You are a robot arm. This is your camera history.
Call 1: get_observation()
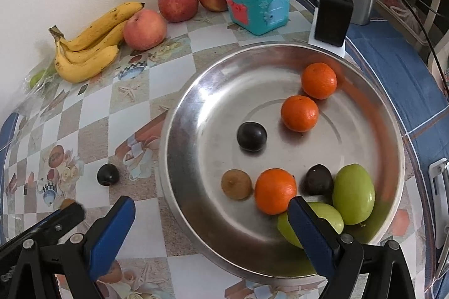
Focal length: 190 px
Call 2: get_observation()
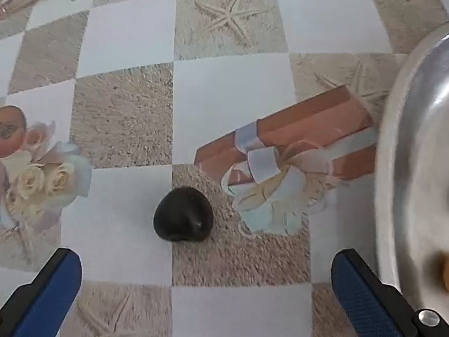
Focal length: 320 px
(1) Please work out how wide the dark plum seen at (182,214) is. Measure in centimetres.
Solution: 2.6
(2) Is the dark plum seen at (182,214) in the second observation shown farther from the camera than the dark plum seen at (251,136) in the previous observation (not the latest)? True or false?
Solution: false
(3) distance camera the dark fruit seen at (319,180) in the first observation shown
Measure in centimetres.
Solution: 13.8
